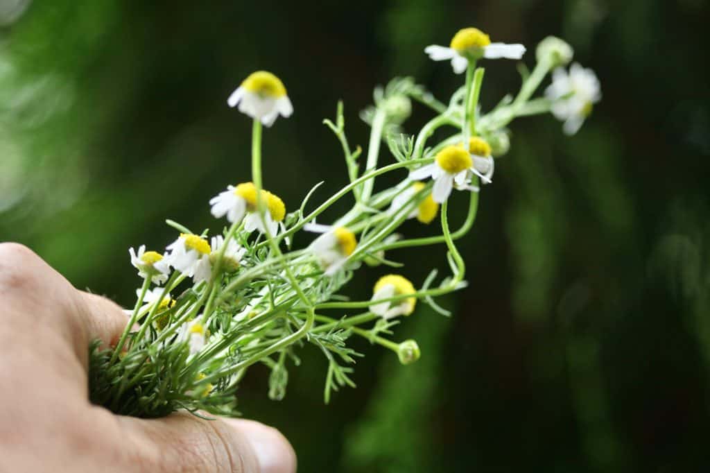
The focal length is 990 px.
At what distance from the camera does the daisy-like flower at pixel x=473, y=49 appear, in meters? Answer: 0.218 m
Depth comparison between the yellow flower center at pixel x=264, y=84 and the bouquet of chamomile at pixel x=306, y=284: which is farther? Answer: the bouquet of chamomile
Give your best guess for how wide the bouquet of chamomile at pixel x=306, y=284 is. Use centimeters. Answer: 6.9 cm
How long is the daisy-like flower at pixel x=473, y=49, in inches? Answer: 0.9 in
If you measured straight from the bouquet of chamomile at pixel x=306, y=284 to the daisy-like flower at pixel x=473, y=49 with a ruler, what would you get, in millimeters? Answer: 64 mm
